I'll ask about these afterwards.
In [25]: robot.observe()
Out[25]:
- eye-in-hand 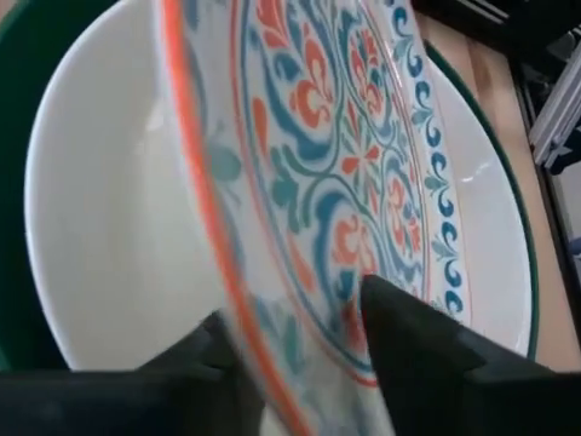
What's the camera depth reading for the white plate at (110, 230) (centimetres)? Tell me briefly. Approximately 11.8 cm.
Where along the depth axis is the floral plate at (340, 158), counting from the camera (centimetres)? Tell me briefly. Somewhere near 11.2 cm.
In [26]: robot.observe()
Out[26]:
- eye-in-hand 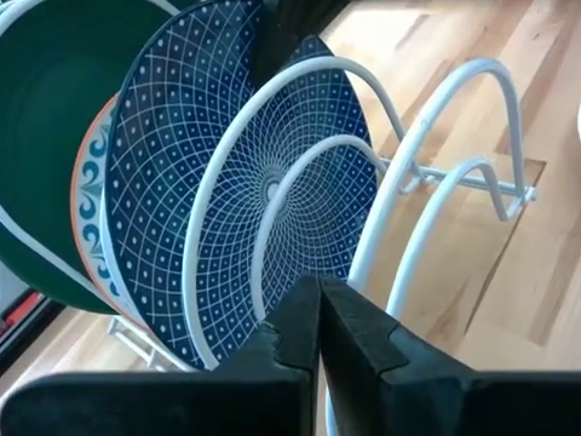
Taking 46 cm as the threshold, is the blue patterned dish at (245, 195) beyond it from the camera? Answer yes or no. no
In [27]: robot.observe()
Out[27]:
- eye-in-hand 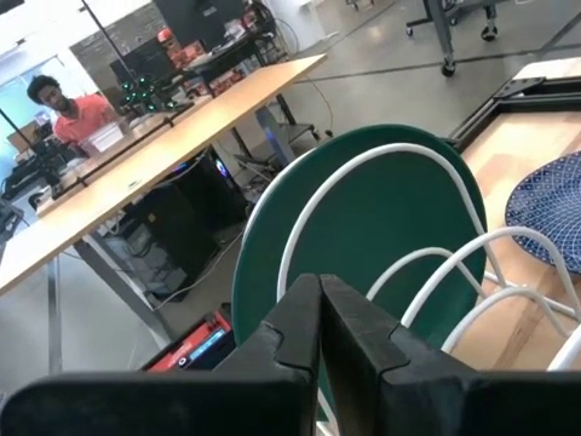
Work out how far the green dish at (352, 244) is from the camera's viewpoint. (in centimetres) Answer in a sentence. The green dish at (352, 244) sits about 29.8 cm away.
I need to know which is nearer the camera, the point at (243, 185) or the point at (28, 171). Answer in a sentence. The point at (28, 171) is closest.
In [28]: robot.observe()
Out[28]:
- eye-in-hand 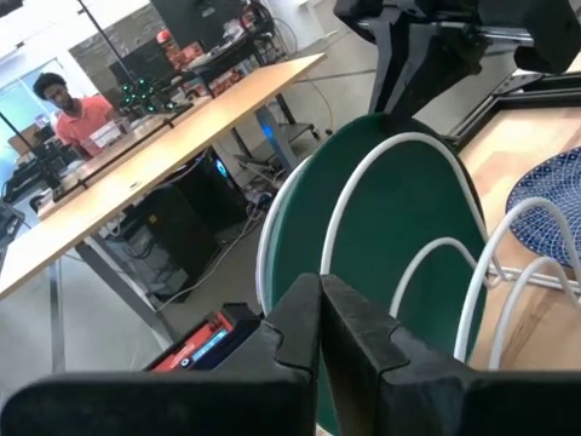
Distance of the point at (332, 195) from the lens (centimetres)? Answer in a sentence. I'd estimate 25.1 cm.
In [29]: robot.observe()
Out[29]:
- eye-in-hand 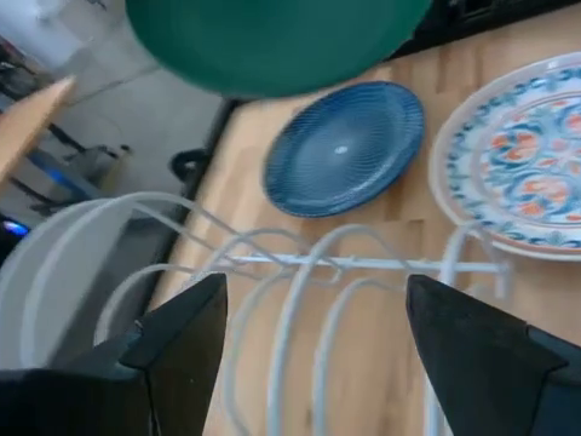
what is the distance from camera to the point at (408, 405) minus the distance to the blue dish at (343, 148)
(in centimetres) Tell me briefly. Approximately -20.2 cm.
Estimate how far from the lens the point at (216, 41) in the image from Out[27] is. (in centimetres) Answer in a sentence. The point at (216, 41) in the image from Out[27] sits about 271.6 cm away.
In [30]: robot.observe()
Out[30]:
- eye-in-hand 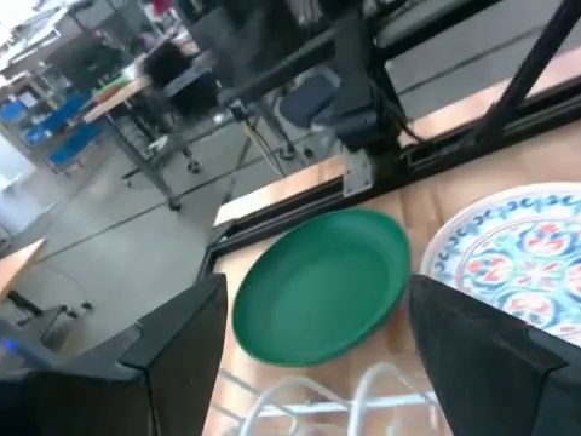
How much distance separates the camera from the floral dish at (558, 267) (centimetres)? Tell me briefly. Depth: 39.2 cm.
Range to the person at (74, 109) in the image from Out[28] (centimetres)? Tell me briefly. About 256.5 cm.
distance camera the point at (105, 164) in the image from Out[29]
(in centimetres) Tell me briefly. Estimated at 282.1 cm.
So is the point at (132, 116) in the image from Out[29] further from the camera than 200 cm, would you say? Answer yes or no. yes
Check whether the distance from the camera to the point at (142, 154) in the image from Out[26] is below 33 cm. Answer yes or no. yes
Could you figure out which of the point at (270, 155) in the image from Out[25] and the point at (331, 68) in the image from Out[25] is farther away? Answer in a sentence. The point at (331, 68) in the image from Out[25] is more distant.
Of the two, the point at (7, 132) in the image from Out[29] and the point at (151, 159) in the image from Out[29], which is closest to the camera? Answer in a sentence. That's the point at (7, 132) in the image from Out[29].
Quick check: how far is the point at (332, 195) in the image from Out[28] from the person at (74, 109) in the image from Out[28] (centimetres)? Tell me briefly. 282.7 cm or so.
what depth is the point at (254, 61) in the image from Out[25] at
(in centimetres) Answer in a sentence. It's 8.6 cm away.
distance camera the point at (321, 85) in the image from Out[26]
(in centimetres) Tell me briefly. 25.7 cm from the camera.
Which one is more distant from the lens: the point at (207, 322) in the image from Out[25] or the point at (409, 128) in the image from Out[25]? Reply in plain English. Looks like the point at (409, 128) in the image from Out[25].
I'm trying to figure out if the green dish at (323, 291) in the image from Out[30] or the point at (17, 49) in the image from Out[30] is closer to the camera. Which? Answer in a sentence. The green dish at (323, 291) in the image from Out[30] is nearer the lens.
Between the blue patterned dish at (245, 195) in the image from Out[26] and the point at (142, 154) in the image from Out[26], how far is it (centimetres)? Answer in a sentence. It's about 5.8 cm.
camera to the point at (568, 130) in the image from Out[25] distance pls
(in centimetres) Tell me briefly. Roughly 31.6 cm from the viewpoint.
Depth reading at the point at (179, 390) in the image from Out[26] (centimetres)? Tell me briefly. Somewhere near 3.4 cm.
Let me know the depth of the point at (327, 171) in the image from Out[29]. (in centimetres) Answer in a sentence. That's 50.0 cm.
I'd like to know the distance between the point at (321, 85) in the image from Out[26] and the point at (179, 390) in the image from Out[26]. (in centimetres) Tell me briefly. 24.7 cm or so.
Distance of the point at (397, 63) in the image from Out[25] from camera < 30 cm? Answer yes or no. yes
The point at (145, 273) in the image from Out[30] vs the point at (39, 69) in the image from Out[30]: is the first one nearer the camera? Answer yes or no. yes
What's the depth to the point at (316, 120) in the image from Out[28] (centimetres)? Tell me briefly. 326.6 cm from the camera.
